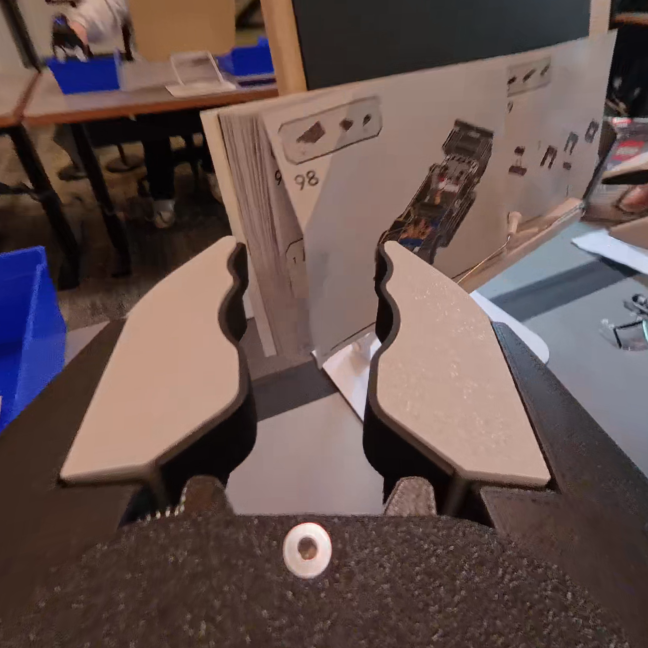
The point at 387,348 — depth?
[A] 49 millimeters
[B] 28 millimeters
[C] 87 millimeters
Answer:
[C] 87 millimeters
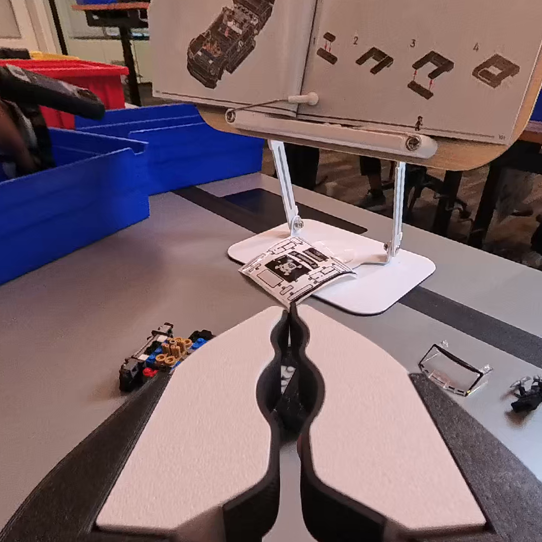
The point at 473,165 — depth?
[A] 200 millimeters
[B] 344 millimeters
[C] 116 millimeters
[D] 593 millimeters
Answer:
[B] 344 millimeters
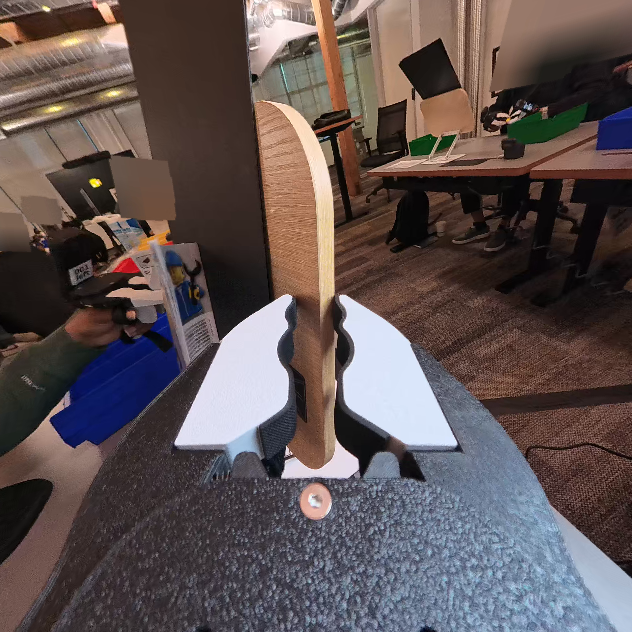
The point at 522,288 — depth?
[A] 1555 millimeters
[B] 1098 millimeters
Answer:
[A] 1555 millimeters
